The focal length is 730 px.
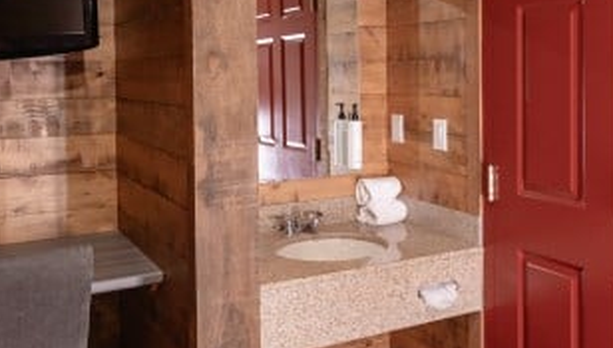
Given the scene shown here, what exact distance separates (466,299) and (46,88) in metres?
1.60

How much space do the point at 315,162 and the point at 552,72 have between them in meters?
0.99

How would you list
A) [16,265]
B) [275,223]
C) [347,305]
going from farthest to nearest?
[275,223] → [347,305] → [16,265]

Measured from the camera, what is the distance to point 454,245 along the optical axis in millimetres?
2564

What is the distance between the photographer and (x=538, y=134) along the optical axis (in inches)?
90.0

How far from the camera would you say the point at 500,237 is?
248cm

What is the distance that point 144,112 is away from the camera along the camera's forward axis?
226 centimetres

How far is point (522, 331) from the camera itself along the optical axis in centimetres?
244

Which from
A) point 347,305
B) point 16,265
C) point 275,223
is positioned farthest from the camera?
point 275,223

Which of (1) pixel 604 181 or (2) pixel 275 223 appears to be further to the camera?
(2) pixel 275 223

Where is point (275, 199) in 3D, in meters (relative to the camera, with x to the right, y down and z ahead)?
(-0.12, 0.09, 2.83)

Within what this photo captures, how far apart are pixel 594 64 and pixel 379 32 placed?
102 cm

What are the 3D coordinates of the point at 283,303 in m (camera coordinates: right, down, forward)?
(-0.07, 0.37, 2.19)

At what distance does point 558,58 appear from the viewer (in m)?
2.18

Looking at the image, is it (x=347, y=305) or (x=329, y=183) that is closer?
(x=347, y=305)

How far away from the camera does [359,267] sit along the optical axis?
2.30 metres

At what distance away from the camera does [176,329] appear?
2051mm

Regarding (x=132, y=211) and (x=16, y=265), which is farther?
(x=132, y=211)

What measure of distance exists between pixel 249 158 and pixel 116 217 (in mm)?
943

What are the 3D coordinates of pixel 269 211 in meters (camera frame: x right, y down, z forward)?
(-0.14, 0.14, 2.79)

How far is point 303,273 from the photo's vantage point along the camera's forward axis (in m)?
2.25

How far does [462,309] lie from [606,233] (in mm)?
610

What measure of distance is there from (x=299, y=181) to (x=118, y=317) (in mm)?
831
